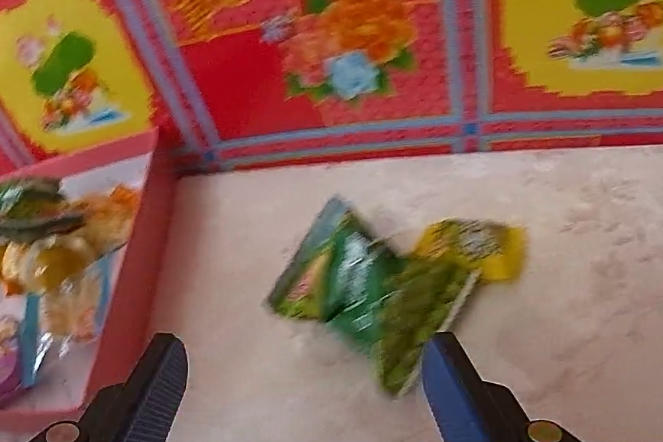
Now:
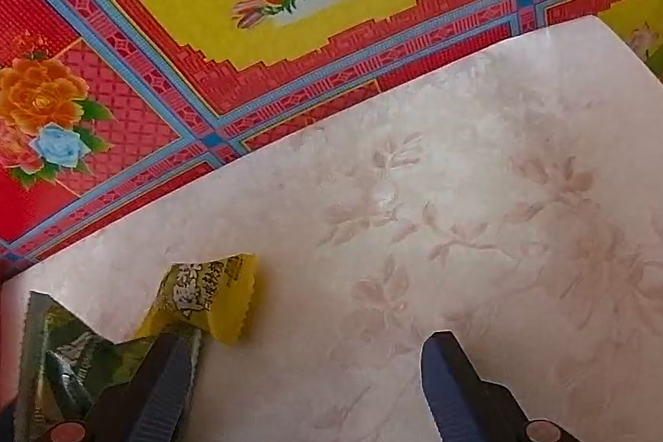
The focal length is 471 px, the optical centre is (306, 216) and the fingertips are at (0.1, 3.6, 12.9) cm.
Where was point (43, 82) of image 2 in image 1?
[382, 15]
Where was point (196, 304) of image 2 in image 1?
[482, 251]
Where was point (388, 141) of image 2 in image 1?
[610, 178]
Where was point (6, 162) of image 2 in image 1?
[290, 64]
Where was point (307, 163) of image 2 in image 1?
[549, 173]
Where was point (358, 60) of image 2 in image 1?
[597, 116]
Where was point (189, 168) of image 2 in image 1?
[435, 144]
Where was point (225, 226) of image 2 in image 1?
[479, 196]
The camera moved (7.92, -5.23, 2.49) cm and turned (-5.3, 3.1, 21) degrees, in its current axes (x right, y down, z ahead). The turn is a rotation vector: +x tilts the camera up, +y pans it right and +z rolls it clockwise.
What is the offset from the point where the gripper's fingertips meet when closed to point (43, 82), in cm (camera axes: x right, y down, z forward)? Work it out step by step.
Same point in image 1: (382, 15)
Lens distortion: too large to triangulate
Depth ≈ 14.0 cm
Right of the camera ≈ -9.1 cm
Down from the camera ≈ -4.7 cm
Offset = (right, down, depth) - fingertips = (-9.1, -4.7, 14.0) - (0.1, 3.6, 12.9) = (-9.2, -8.3, 1.1) cm
Between the fingers? no
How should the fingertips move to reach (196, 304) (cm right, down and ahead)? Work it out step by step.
Same point in image 1: (482, 251)
Lens distortion: small
Without the rotation = (482, 251) rotated by (5.3, -3.1, -21) degrees = (448, 148)
Disparity in x = 448 - 196 = 252 px
Pixels from centre = 448 - 306 = 142 px
Depth = (focal length * move right - pixels from centre * move ahead) / disparity = (471 * 7.92 - 142 * 2.49) / 252 = (3730.32 - 353.58) / 252 = 3376.74 / 252 = 13.4 cm
Right of the camera = (x - centre x) * depth / focal length = (196 - 306) * 13.4 / 471 = -3.1 cm
Down from the camera = (y - centre y) * depth / focal length = (304 - 216) * 13.4 / 471 = 2.5 cm
Offset = (right, down, depth) - fingertips = (-3.1, 2.5, 13.4) - (0.1, 3.6, 12.9) = (-3.2, -1.1, 0.5) cm
Between the fingers? maybe
